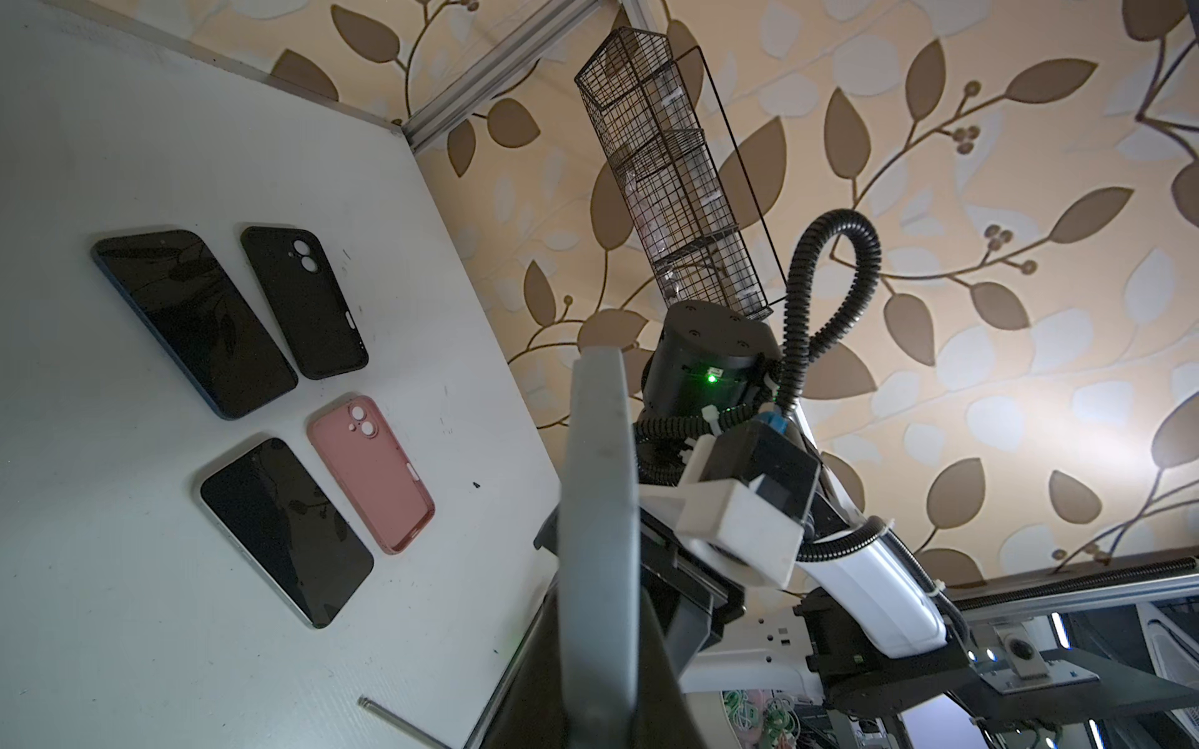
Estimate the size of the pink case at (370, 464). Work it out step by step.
True span ≈ 15.1 cm
Edge pixels: (334, 409), (416, 535)
Apparent span = sqrt((416 - 334)^2 + (535 - 409)^2) = 150 px
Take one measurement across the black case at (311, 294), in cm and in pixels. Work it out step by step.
True span ≈ 7.6 cm
Edge pixels: (273, 312), (337, 283)
Apparent span = sqrt((337 - 273)^2 + (312 - 283)^2) = 70 px
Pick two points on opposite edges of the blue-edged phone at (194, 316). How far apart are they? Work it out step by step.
True span ≈ 7.1 cm
Edge pixels: (161, 343), (233, 285)
Apparent span = sqrt((233 - 161)^2 + (343 - 285)^2) = 92 px
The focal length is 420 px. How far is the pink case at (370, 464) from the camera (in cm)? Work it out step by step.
Distance = focal length * true span / apparent span = 420 * 15.1 / 150 = 42.3 cm
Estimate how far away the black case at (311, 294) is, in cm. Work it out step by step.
Distance = focal length * true span / apparent span = 420 * 7.6 / 70 = 45.6 cm
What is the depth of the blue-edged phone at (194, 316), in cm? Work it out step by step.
Distance = focal length * true span / apparent span = 420 * 7.1 / 92 = 32.4 cm
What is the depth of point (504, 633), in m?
0.519
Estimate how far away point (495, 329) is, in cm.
80.0
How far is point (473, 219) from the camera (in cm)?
76.6
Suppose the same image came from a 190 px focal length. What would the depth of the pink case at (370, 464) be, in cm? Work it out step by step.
Distance = focal length * true span / apparent span = 190 * 15.1 / 150 = 19.1 cm
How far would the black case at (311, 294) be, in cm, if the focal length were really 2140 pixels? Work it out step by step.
Distance = focal length * true span / apparent span = 2140 * 7.6 / 70 = 232.3 cm
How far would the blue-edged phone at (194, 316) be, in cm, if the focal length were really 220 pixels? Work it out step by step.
Distance = focal length * true span / apparent span = 220 * 7.1 / 92 = 17.0 cm
